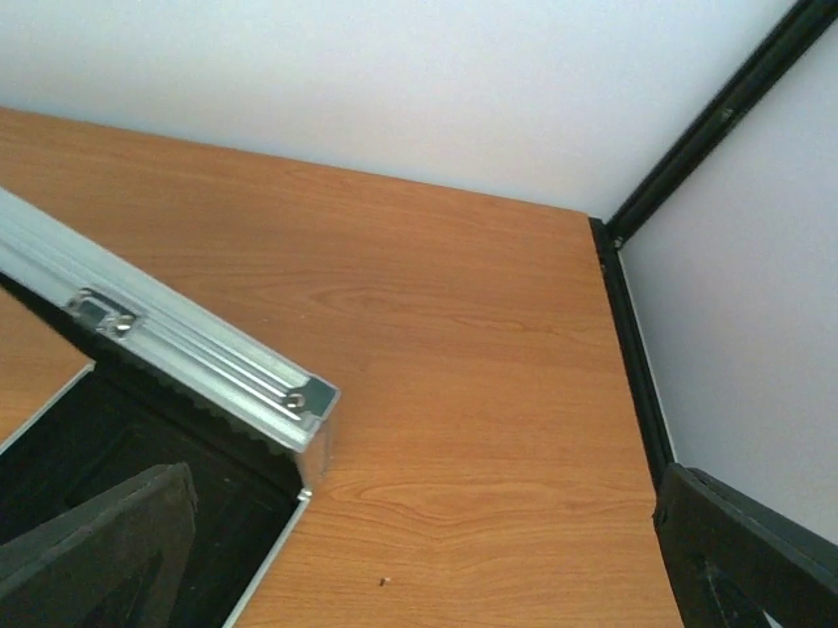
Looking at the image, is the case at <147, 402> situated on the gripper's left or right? Left.
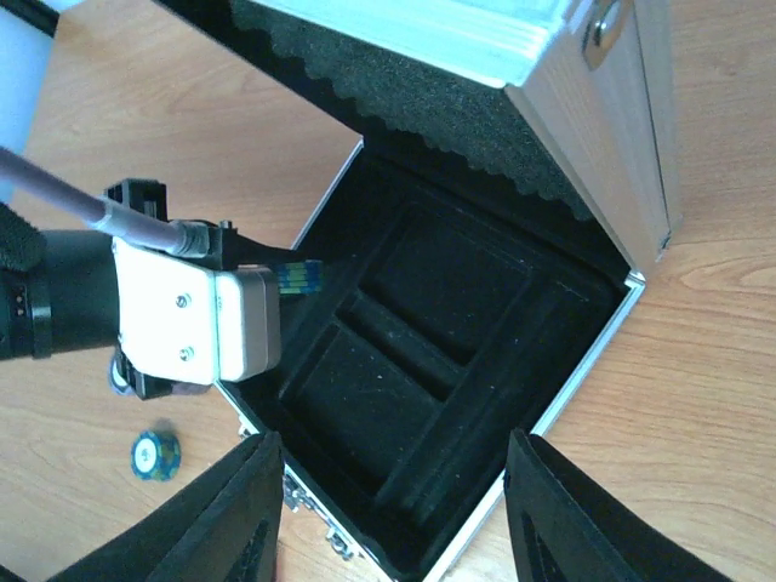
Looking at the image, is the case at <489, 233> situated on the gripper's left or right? Right.
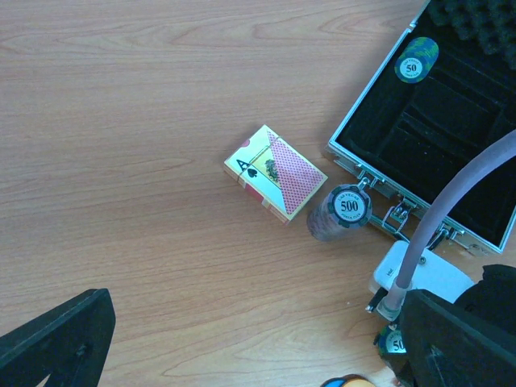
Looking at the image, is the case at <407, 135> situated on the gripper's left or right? Right.
